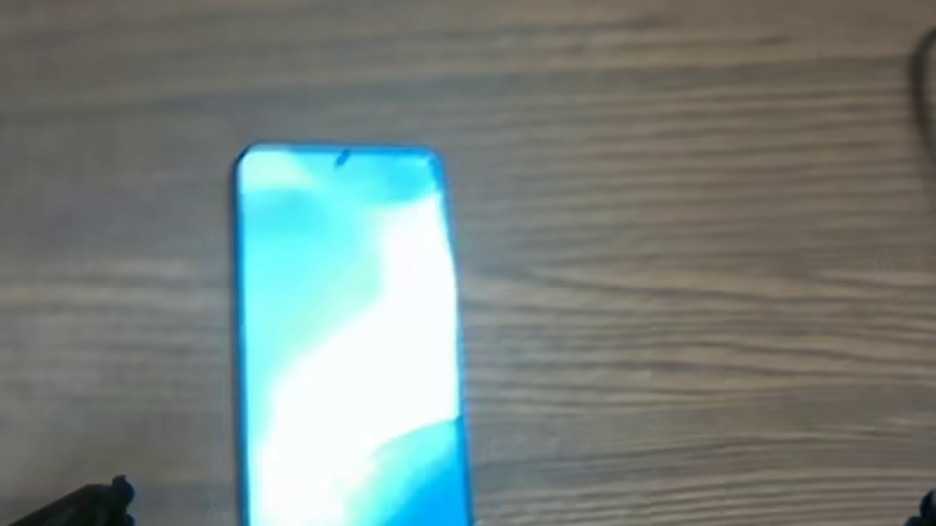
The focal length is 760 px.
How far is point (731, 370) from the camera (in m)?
0.32
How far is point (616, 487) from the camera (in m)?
0.29
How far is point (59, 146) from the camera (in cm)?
25.3
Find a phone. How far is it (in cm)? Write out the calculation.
Position in the image: (347, 286)
Opposite edges: (239, 384), (459, 375)
Size in pixels = sqrt((459 - 239)^2 + (384 - 375)^2) = 220 px
Actual size ≈ 7.4 cm
Distance = focal length * actual size / size in pixels = 760 * 7.4 / 220 = 25.6 cm
